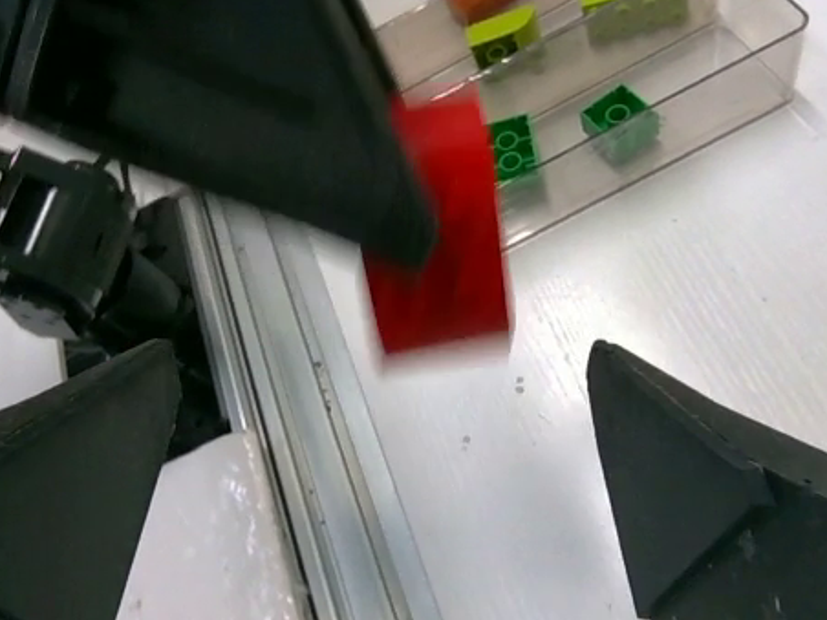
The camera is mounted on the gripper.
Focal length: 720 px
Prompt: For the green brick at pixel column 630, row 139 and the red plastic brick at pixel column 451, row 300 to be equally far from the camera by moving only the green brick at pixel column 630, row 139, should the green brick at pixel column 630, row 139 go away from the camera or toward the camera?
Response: toward the camera

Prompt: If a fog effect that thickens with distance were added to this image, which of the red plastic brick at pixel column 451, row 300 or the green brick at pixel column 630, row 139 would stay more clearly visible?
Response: the red plastic brick

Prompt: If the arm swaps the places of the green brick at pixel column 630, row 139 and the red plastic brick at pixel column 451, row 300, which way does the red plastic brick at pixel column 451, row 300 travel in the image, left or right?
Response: right

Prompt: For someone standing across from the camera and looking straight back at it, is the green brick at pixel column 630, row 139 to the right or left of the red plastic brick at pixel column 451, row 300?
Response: left

